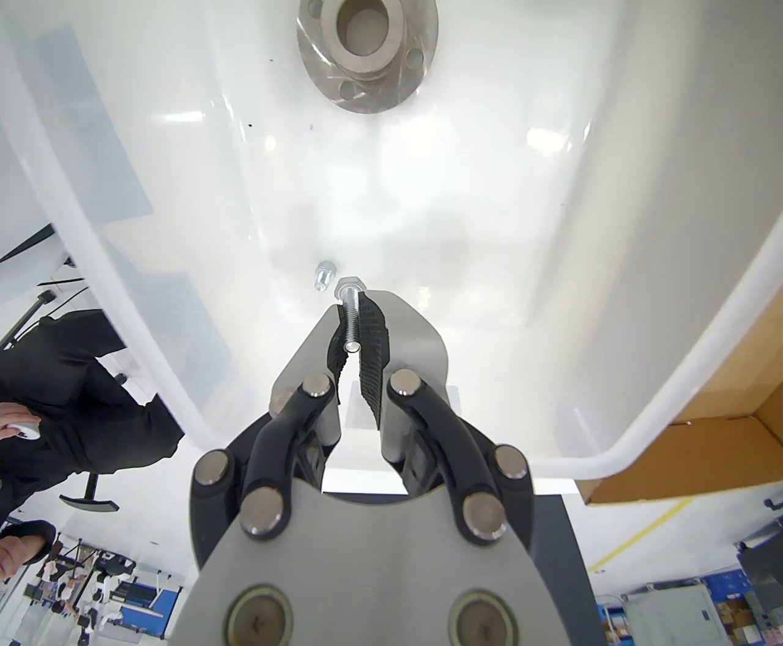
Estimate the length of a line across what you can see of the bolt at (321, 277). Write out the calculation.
Actual size: about 2.0 cm
Edges: (315, 288), (331, 261)
Size in pixels = sqrt((331 - 315)^2 + (288 - 261)^2) = 31 px
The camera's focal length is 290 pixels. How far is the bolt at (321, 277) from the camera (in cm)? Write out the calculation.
Depth = focal length * actual size / size in pixels = 290 * 2.0 / 31 = 18.7 cm
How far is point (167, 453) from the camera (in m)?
0.86
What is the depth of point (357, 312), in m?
0.13
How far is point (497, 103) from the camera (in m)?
0.13
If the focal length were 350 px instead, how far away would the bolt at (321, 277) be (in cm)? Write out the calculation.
Depth = focal length * actual size / size in pixels = 350 * 2.0 / 31 = 22.6 cm
